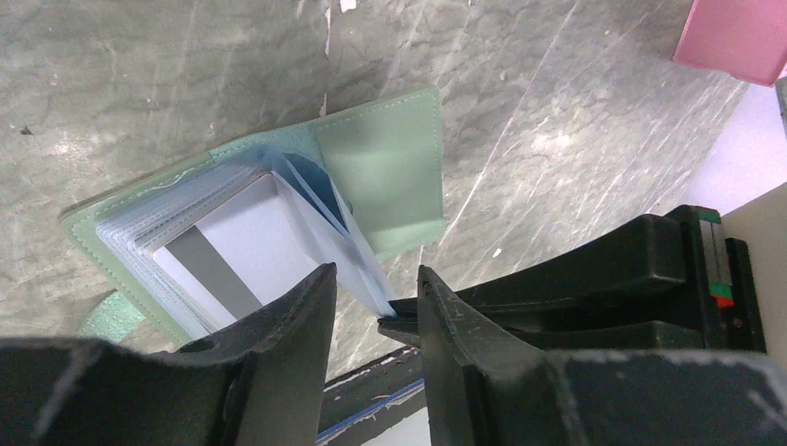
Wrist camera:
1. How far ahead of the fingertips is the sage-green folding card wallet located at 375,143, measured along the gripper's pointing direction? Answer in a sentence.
The along-axis distance from the fingertips to the sage-green folding card wallet located at 375,143 works out to 8.4 cm.
